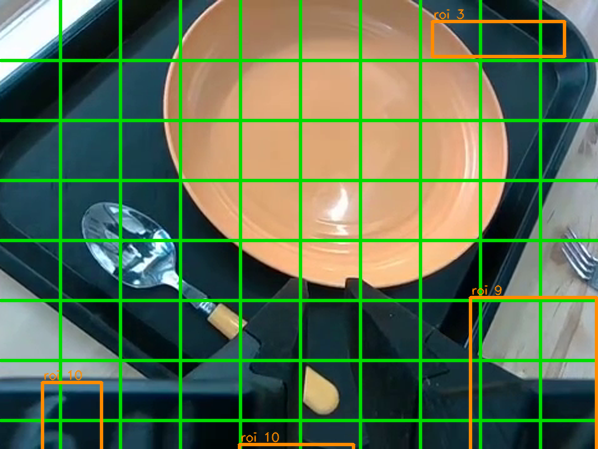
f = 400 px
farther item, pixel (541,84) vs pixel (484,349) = Pixel (541,84)
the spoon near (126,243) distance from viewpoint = 0.246 m
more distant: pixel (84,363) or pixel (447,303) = Pixel (447,303)
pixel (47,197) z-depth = 0.261 m
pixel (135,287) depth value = 0.250 m
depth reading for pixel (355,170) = 0.309 m
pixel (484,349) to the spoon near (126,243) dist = 0.257 m
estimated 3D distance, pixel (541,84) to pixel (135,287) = 0.394 m
